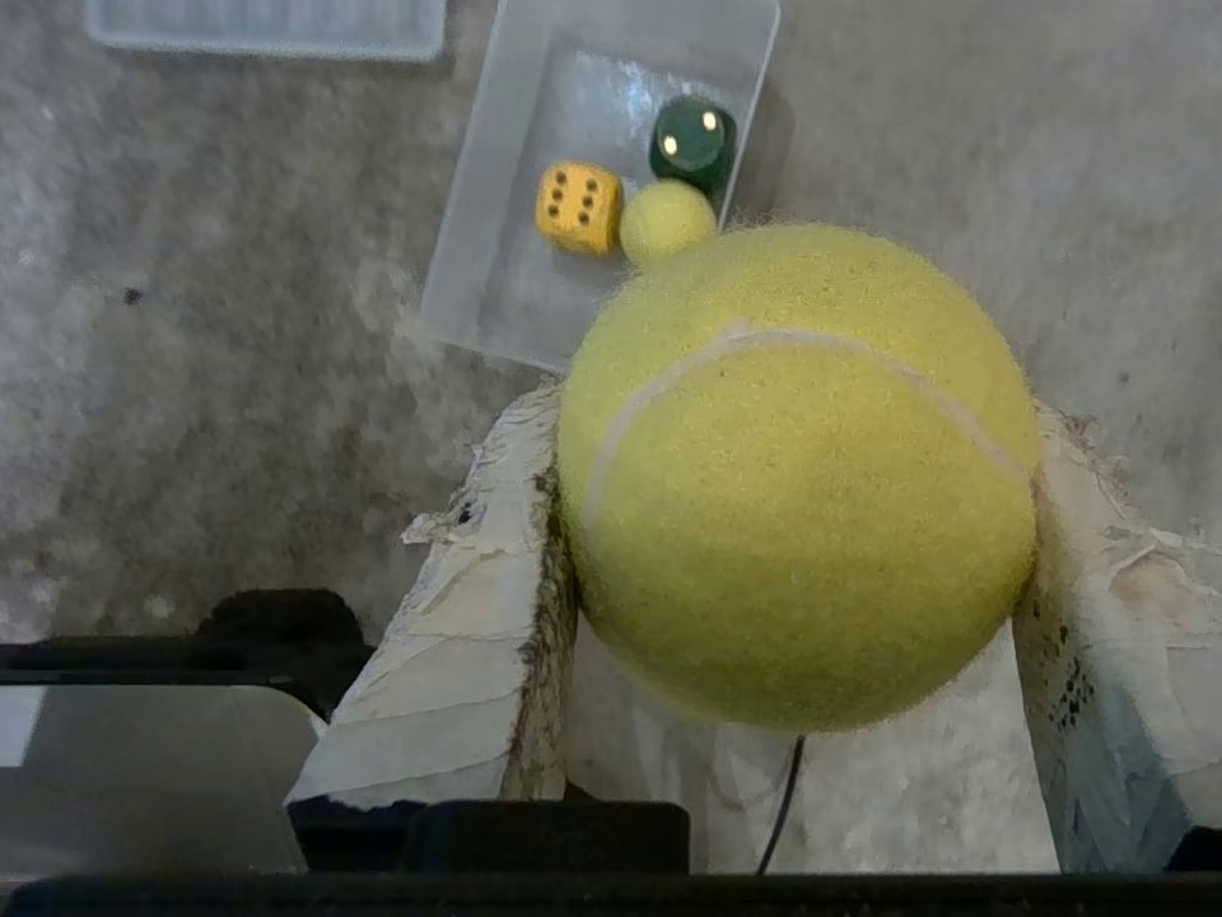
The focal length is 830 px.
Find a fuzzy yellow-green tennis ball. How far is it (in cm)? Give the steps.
Pixel: (666, 220)
Opposite edges: (621, 238), (705, 197)
Apparent size = √((705 - 621)² + (238 - 197)²) = 93 px
Physical size ≈ 6.2 cm
Depth = focal length × physical size / apparent size = 830 × 6.2 / 93 = 55.3 cm
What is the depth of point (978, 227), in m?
0.587
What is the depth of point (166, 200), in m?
0.625
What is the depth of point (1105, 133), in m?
0.581
